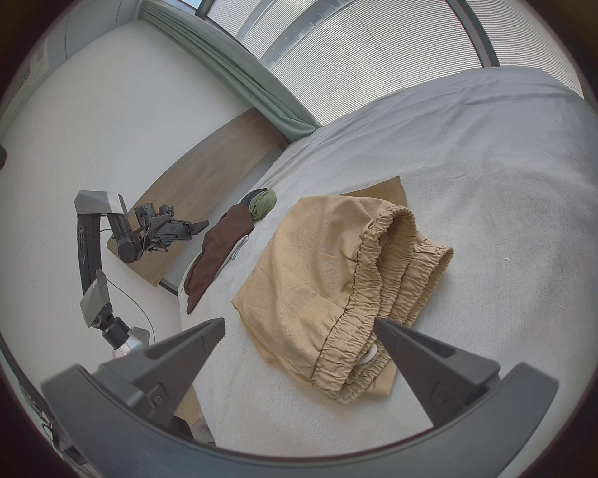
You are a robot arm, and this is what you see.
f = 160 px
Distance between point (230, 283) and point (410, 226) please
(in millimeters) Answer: Estimated: 377 mm.
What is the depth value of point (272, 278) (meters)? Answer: Approximately 0.196 m.
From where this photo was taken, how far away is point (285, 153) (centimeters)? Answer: I'd estimate 109.5 cm.
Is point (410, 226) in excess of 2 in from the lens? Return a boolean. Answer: true
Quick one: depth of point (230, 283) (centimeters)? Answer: Its depth is about 36.7 cm.
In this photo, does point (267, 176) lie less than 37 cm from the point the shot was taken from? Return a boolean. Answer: false
